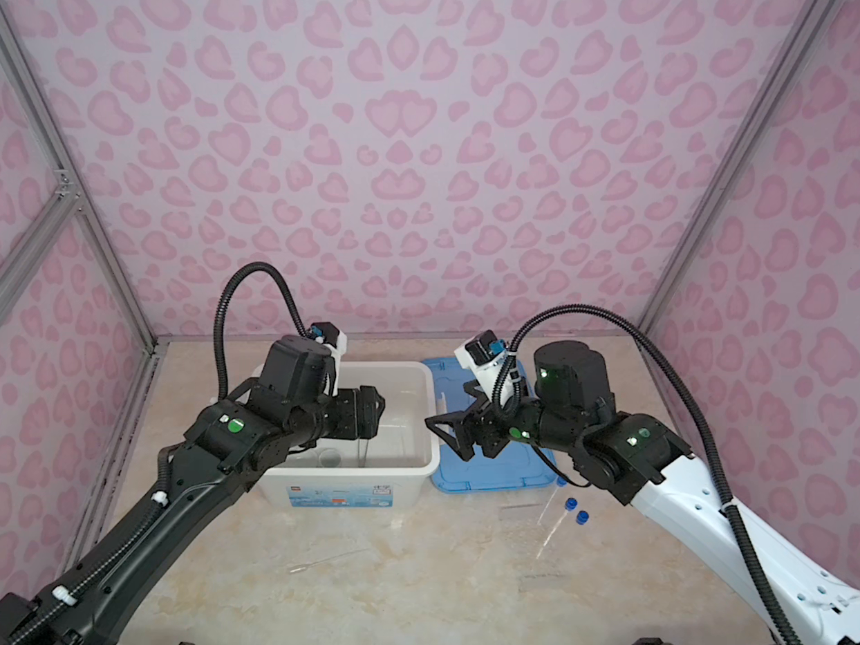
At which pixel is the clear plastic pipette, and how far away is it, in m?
(296, 569), 0.880 m
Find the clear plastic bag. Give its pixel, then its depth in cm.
(532, 576), 84.3 cm
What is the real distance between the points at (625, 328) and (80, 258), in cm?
96.9
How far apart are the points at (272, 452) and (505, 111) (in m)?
0.730
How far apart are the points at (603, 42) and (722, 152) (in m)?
0.318
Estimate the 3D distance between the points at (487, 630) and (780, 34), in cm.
102.4
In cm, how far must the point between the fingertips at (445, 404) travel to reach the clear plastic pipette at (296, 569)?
40.0
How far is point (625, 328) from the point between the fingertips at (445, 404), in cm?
25.3
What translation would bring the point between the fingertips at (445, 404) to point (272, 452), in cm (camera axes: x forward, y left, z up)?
-21.1, 20.3, -3.7
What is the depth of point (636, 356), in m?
1.212
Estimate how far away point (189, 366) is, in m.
1.190
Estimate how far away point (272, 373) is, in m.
0.537
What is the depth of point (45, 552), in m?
0.898
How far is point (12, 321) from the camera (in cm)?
83.2
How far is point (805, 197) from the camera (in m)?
0.816
